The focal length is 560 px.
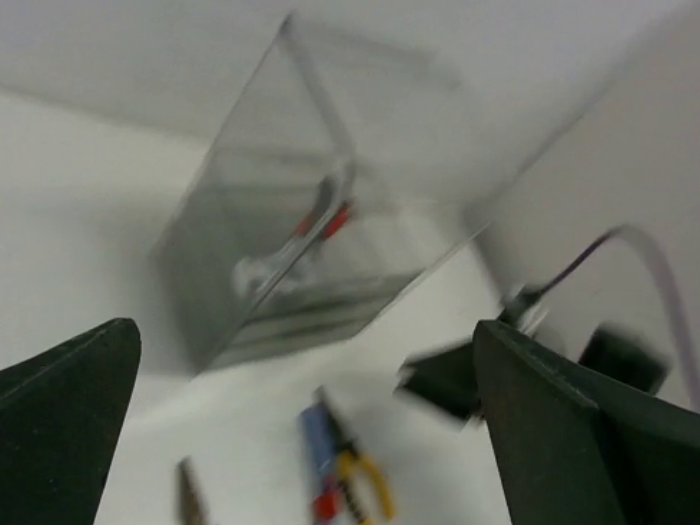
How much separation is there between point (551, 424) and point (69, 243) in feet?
1.946

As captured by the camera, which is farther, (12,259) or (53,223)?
(53,223)

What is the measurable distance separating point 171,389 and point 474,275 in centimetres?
62.9

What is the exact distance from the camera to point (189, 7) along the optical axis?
0.651m

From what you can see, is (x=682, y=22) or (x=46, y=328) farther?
(x=682, y=22)

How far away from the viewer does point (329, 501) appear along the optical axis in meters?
0.573

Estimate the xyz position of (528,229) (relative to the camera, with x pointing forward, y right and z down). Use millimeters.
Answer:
(1087, 342, -63)

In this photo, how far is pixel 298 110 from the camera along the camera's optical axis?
45.4 cm

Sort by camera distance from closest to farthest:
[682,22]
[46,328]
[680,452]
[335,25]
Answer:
1. [680,452]
2. [46,328]
3. [335,25]
4. [682,22]

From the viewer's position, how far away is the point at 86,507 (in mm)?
116

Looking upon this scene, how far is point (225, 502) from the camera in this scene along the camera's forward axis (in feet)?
1.714

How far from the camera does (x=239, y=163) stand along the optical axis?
1.841 ft

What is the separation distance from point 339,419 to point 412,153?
0.385m

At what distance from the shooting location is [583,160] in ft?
3.319

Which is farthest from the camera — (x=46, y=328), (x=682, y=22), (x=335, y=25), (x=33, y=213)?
(x=682, y=22)

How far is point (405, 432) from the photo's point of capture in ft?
2.323

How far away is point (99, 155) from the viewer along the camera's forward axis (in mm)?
682

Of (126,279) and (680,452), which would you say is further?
(126,279)

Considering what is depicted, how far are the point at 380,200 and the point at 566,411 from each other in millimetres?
608

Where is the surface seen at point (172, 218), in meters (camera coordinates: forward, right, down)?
(0.591, -0.190, -0.047)

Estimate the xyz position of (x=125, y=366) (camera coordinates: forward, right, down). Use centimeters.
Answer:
(13.8, -5.7, 2.6)

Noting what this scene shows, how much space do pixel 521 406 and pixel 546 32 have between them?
856 millimetres

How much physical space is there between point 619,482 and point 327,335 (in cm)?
60.6
